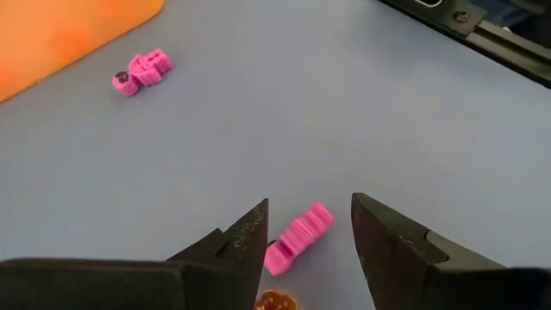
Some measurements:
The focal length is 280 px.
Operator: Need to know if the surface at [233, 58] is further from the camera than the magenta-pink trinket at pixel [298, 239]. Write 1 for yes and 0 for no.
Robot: 1
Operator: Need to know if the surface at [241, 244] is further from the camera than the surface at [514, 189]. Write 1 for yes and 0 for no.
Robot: 0
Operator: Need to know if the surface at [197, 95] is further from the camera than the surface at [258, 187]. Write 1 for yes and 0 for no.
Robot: 1
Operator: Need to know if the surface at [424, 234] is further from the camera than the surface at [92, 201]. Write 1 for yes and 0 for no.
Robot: 0
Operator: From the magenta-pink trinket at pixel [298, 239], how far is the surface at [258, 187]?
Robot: 3.6 centimetres
